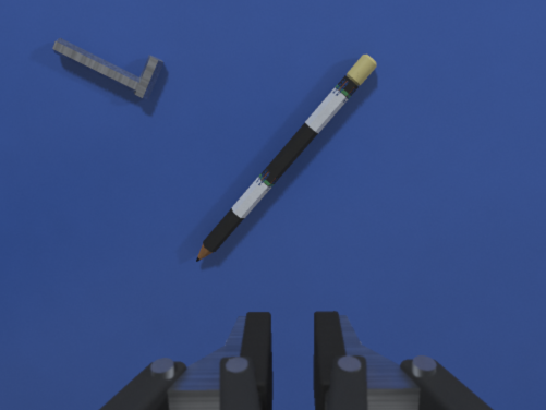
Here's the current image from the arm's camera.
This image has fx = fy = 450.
(1) Checking: how far is the hex key at (111, 70) from my camera right now in cm? Answer in a sentence.
Solution: As far as I can tell, the hex key at (111, 70) is 19.7 cm from the camera.
(2) The pencil at (288, 154) — depth in cm? Answer in a sentence.
Solution: Measured from the camera, the pencil at (288, 154) is 20.4 cm away.
(3) Is the point at (427, 2) more in the foreground than the point at (150, 265)? Yes or no?
Solution: Yes
(4) Nearer to camera: the point at (358, 67), or the point at (51, 224)? Answer in a sentence.
Solution: Depth-wise, of the point at (358, 67) and the point at (51, 224), the nearer is the point at (358, 67).
(5) Can you tell how far the point at (424, 172) is from the camera in cm? Answer in a sentence.
Solution: The point at (424, 172) has a depth from the camera of 21.1 cm.
(6) Estimate the distance between the camera and the point at (440, 210). [cm] Answer in a sentence.
Solution: The depth at the point at (440, 210) is 21.6 cm.
